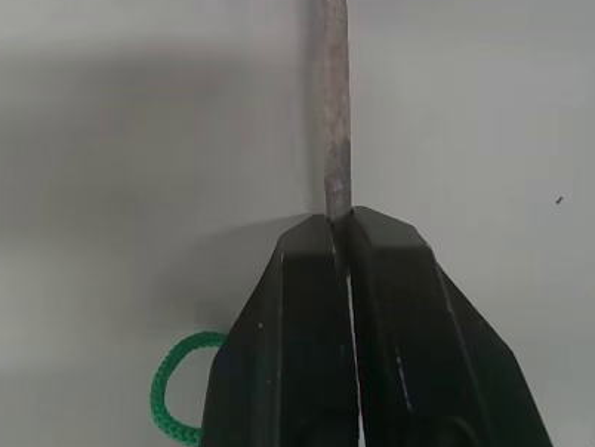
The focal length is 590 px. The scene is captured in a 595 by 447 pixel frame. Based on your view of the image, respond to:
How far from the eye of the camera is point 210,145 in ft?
0.35

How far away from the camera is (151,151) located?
4.17 inches

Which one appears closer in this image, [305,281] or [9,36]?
[305,281]

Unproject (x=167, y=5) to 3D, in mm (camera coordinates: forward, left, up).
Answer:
(107, 24, 41)

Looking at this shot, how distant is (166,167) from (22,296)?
0.03m

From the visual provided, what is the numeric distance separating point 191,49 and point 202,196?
0.091 feet

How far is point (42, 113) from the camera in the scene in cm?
10.3

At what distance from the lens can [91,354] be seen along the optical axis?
0.10 meters

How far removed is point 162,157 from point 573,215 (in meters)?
0.09

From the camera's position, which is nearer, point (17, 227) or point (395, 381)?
point (395, 381)

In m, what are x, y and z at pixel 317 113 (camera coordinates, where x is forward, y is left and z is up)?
(0.110, -0.004, 0.021)

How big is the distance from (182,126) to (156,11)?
2.2 centimetres

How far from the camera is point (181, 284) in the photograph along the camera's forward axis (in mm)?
106

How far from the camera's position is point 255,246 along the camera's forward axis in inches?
4.26

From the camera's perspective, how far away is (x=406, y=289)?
0.07 meters

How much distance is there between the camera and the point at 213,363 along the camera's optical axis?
0.07 meters

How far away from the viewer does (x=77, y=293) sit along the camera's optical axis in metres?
0.10

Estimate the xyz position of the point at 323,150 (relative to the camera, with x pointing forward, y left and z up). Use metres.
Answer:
(0.110, -0.005, 0.014)

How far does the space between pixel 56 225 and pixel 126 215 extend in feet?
0.04
